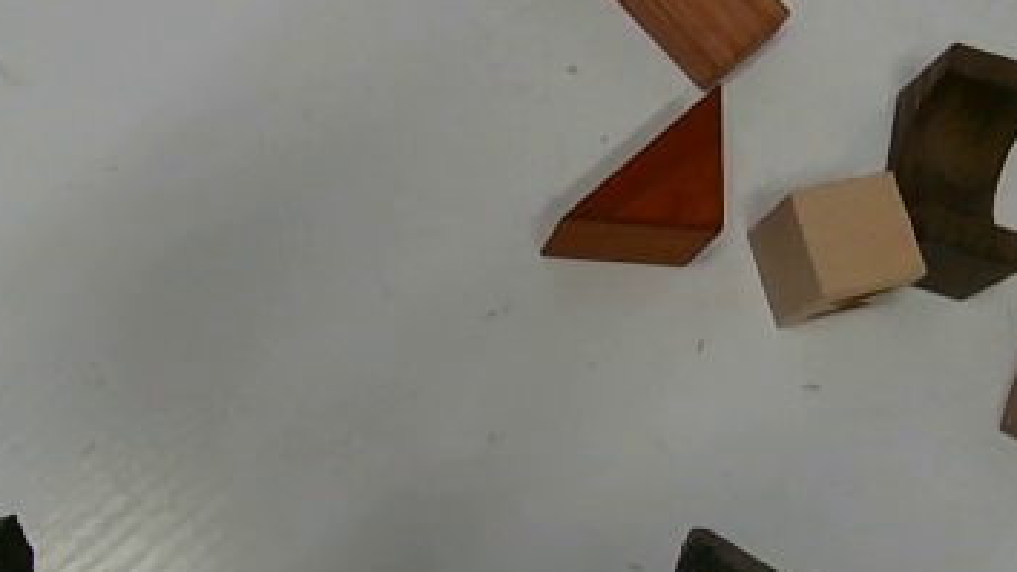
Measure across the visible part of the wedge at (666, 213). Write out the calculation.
Physical size: about 3.1 cm
Opposite edges: (626, 165), (700, 253)
Size in the image = sqrt((700 - 626)^2 + (253 - 165)^2) = 115 px
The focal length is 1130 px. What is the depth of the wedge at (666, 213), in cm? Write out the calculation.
Depth = focal length * physical size / size in the image = 1130 * 3.1 / 115 = 30.5 cm
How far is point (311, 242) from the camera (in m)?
0.30
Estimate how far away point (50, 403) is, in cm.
29.0
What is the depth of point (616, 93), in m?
0.32
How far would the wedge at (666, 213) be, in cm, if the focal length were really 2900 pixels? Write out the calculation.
Depth = focal length * physical size / size in the image = 2900 * 3.1 / 115 = 78.2 cm
